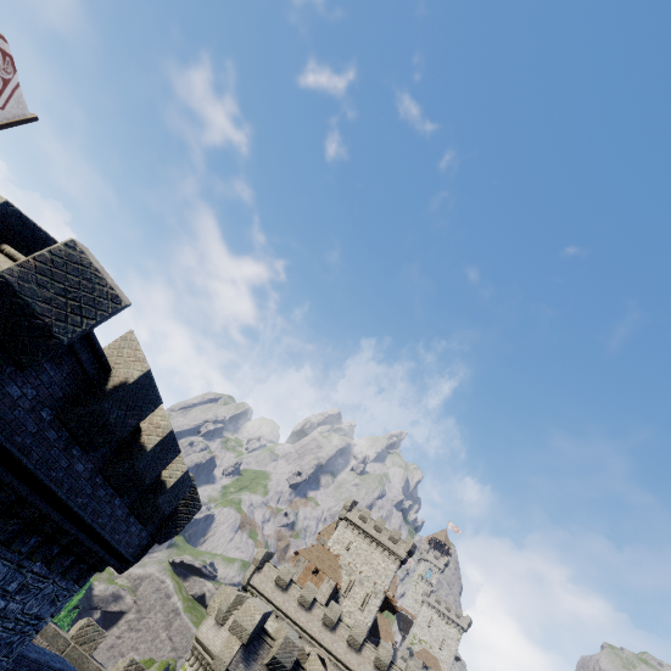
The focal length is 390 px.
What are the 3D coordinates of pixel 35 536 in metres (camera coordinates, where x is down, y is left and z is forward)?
(4.76, 7.09, 8.76)

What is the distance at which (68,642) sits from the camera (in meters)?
17.5

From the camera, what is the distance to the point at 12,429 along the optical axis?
642 centimetres

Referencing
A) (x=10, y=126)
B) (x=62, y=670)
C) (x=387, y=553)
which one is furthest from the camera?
(x=387, y=553)

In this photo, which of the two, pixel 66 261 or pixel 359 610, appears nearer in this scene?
pixel 66 261

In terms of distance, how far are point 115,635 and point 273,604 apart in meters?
49.8

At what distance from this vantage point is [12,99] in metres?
11.8

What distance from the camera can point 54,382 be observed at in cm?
673

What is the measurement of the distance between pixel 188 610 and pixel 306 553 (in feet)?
116

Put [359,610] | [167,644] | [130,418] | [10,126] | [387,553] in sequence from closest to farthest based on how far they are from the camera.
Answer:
[130,418] < [10,126] < [359,610] < [387,553] < [167,644]

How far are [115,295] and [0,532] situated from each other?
19.7 ft

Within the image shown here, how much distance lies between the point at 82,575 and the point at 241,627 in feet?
47.4

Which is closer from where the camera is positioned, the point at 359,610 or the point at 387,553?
the point at 359,610

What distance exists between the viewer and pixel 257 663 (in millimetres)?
21474

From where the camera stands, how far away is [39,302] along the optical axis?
19.0 ft

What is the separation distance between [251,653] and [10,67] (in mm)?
28347

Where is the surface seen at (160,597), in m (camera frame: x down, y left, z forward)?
(48.84, 32.79, 69.70)

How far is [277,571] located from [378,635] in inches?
1082

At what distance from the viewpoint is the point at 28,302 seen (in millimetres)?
5710

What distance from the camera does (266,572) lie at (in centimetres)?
4085

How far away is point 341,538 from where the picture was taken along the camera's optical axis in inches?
2199

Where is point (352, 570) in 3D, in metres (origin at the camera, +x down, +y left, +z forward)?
(32.71, -2.21, 53.26)
